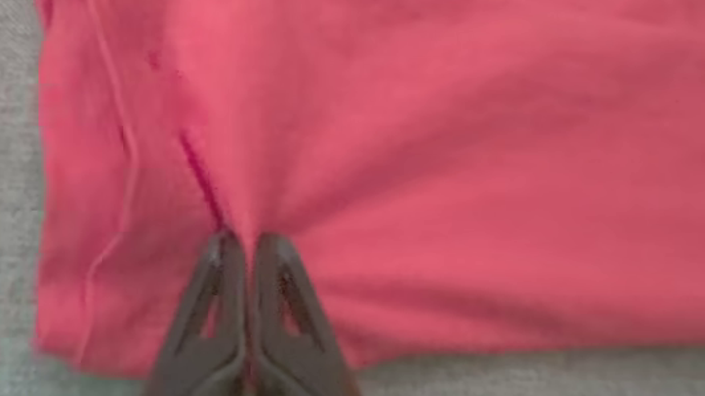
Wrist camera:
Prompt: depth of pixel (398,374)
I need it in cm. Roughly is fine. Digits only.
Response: 11

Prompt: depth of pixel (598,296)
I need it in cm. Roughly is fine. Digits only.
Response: 13

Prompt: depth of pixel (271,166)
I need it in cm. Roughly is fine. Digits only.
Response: 11

